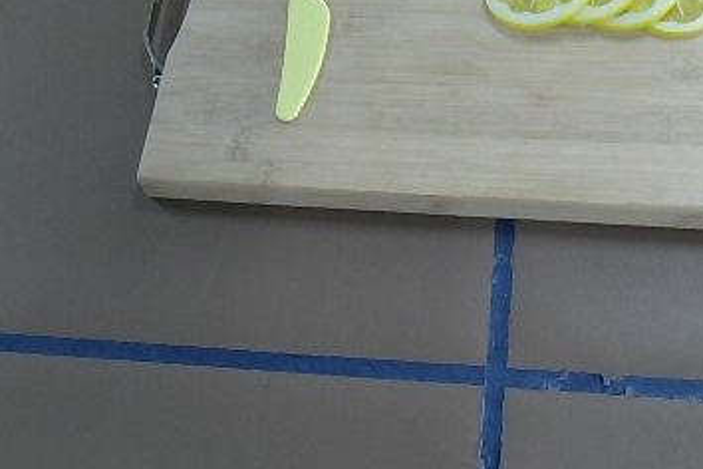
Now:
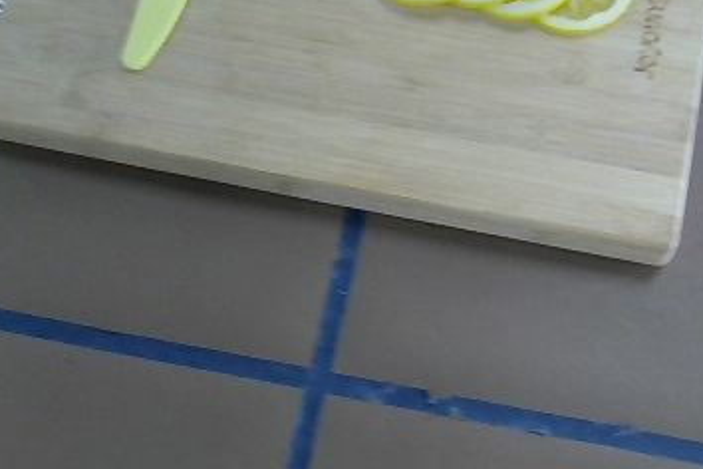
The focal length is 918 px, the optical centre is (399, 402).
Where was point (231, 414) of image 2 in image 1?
[421, 416]
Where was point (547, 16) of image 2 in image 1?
[658, 23]
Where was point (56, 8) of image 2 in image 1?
[211, 77]
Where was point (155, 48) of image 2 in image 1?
[304, 99]
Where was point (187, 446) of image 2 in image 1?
[386, 450]
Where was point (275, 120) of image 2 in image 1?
[423, 148]
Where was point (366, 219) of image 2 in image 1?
[515, 227]
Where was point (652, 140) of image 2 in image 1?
out of view
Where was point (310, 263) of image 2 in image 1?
[472, 272]
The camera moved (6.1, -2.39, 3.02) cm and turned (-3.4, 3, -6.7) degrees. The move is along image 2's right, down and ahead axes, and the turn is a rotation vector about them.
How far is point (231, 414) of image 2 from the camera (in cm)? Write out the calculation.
In image 1: (421, 416)
Lens distortion: small
With the camera's turn undone = (421, 416) rotated by (3.4, -3, 6.7) degrees = (374, 361)
Shift in x = 374 - 231 = 143 px
Pixels from centre = 374 - 399 = -25 px
Depth = (focal length * move right - pixels from centre * move ahead) / shift = (918 * 6.1 - (-25) * 3.02) / 143 = (5599.8 - (-75.5)) / 143 = 5675.3 / 143 = 39.7 cm
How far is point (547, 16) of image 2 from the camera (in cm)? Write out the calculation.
In image 1: (658, 23)
Lens distortion: small
With the camera's turn undone = (658, 23) rotated by (3.4, -3, 6.7) degrees = (659, -5)
Shift in x = 659 - 547 = 112 px
Pixels from centre = 659 - 399 = 260 px
Depth = (focal length * move right - pixels from centre * move ahead) / shift = (918 * 6.1 - 260 * 3.02) / 112 = (5599.8 - 785.2) / 112 = 4814.6 / 112 = 43.0 cm
